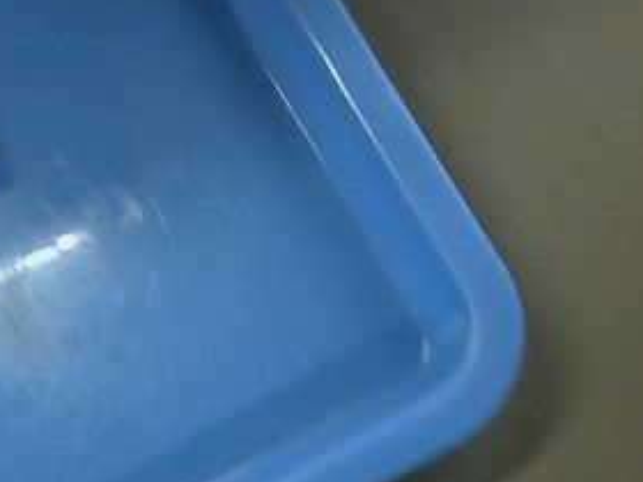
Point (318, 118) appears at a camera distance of 33.8 centimetres.
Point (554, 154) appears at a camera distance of 33.7 centimetres.
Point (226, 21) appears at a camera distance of 35.5 centimetres.
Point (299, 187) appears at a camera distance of 33.9 centimetres.
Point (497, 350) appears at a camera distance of 29.0 centimetres.
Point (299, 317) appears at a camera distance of 32.8 centimetres.
